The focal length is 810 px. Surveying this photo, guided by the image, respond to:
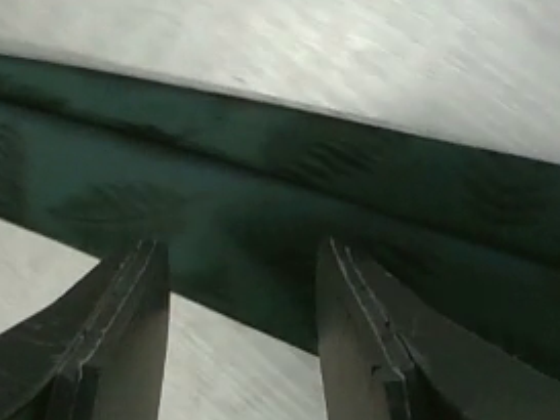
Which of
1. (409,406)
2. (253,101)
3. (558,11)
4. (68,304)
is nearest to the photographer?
(409,406)

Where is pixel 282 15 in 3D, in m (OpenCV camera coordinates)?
(0.000, -0.039, 0.161)

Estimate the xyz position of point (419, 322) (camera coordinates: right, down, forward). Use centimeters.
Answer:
(1.7, 1.4, 10.2)

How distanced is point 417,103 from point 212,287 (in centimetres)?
6.3

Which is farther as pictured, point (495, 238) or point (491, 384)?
point (495, 238)

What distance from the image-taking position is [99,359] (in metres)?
0.090

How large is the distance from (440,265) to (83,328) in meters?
0.076

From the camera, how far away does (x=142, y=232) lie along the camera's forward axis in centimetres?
18.4

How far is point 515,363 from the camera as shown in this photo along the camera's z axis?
0.090 metres

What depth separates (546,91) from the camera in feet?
0.470

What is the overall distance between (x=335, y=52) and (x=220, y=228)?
0.045 metres

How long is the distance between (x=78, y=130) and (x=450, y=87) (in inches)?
3.31

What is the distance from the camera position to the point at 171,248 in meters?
0.182

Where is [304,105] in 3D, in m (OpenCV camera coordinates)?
(0.005, -0.021, 0.164)

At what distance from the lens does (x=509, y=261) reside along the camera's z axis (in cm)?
14.7

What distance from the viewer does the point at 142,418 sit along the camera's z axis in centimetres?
12.7

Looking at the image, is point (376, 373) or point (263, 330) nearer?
point (376, 373)

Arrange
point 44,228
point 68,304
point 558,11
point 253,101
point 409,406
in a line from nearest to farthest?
point 409,406 < point 68,304 < point 558,11 < point 253,101 < point 44,228

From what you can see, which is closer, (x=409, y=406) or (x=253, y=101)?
(x=409, y=406)

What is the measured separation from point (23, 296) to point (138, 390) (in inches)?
4.20

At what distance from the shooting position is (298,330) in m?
0.177

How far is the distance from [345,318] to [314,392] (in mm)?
70

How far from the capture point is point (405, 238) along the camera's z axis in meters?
0.154
